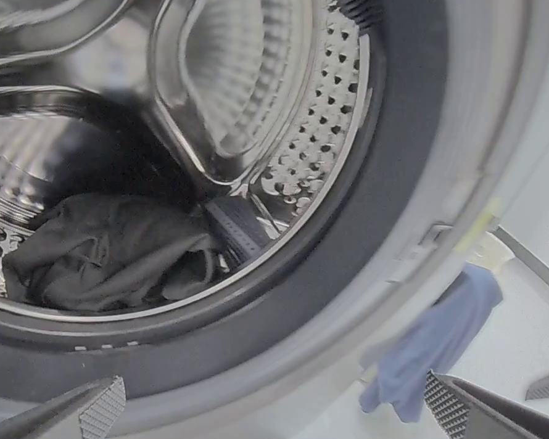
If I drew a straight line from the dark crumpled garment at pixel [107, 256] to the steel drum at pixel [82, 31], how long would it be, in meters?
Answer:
0.223 meters.
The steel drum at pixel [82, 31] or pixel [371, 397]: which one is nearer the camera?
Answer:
The steel drum at pixel [82, 31].
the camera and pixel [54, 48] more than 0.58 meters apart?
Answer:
No.
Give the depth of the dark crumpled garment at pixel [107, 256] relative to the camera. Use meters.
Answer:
0.231 meters.
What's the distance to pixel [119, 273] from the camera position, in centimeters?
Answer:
21.9 centimeters.
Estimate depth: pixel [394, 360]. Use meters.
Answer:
0.494 meters.
